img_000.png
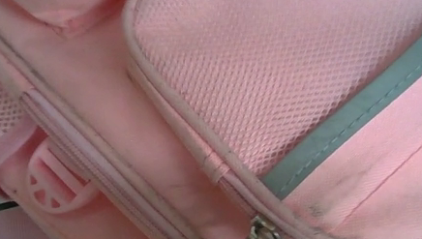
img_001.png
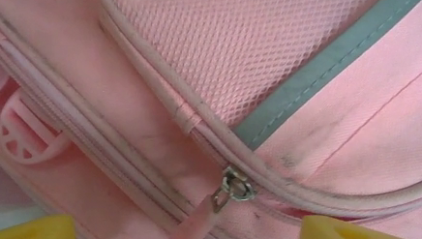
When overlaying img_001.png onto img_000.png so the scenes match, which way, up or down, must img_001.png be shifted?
down
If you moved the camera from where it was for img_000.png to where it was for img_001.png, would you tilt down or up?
down
